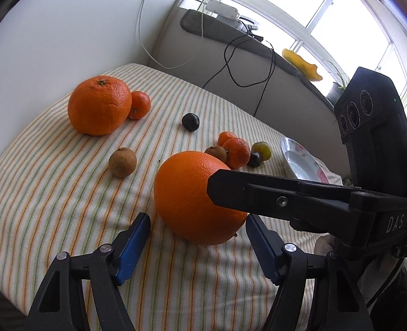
Query: How far off is the floral plate at (295, 159) from whoever took this picture? Use inches.
Result: 13 inches
Query: How far off is point (306, 242) from whoever took this picture? Use inches.
Result: 7 inches
Query: How far off is the brown fruit at (123, 161) from whoever took this picture? Use inches.
Result: 5 inches
Query: How far off is the small mandarin at (140, 105) from whoever took this picture? Use inches.
Result: 7 inches
Query: How far off is point (137, 175) from whoever took this picture? Use inches.
Result: 6 inches
Query: How far off is the dark plum at (190, 122) from whoever took this picture? Use inches.
Result: 9 inches
Query: Less than 2 inches from the camera: is that where the large orange at (190, 197) is? Reply YES or NO.
Result: NO
Query: So how far away from us is point (238, 288) in this picture? Use inches.
Result: 4 inches
